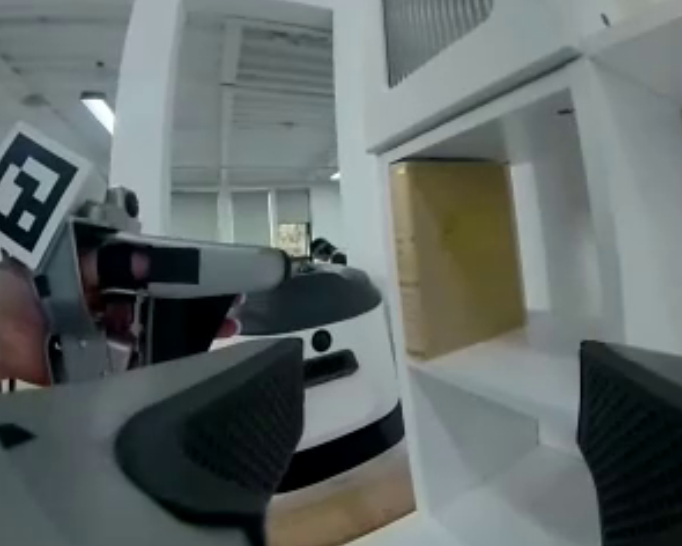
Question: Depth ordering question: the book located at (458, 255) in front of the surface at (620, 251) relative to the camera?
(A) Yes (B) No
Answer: B

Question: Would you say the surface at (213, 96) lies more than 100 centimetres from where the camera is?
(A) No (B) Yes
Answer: B

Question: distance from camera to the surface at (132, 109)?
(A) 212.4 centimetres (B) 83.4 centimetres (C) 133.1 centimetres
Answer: C

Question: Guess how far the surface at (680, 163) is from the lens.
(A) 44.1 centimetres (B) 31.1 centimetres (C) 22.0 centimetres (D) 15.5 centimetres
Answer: C

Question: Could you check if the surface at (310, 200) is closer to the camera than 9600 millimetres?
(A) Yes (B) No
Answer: A

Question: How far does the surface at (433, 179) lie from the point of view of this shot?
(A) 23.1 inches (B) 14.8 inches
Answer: B

